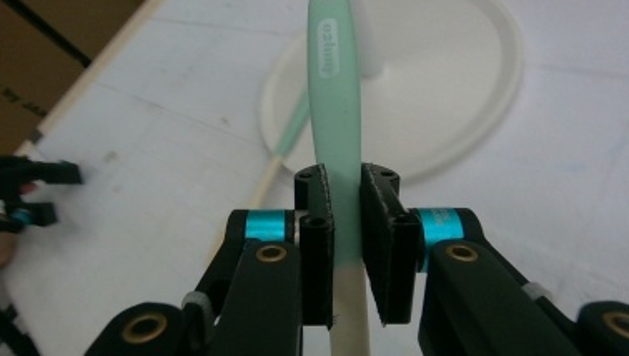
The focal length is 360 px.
which nearer the surface at (34, 42) vs the surface at (445, 168) - The surface at (445, 168)
which nearer the surface at (137, 248) vs the surface at (386, 130) - The surface at (386, 130)
which nearer the surface at (579, 223) vs the surface at (380, 115) - The surface at (579, 223)
the surface at (534, 12) z distance from camera - 26.9 cm
distance the surface at (579, 223) to the surface at (445, 168) - 7.7 cm
